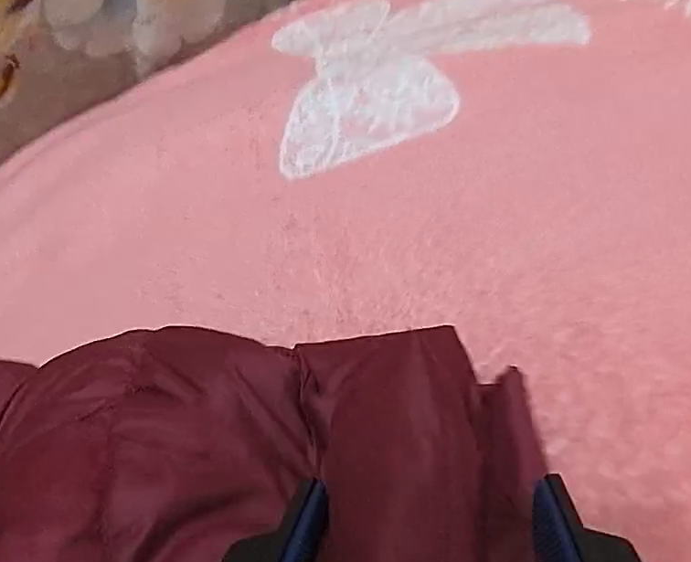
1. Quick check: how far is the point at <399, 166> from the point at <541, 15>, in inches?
Roughly 7.6 in.
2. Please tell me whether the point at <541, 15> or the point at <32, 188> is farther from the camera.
The point at <32, 188>.
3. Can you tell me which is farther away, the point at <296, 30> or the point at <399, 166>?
The point at <296, 30>.
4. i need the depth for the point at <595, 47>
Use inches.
Roughly 12.0 in.
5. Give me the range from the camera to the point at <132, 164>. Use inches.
Roughly 15.2 in.
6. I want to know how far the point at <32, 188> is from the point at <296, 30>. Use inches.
Roughly 10.7 in.
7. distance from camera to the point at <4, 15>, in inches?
Roughly 15.9 in.
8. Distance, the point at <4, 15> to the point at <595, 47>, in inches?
Roughly 19.3 in.
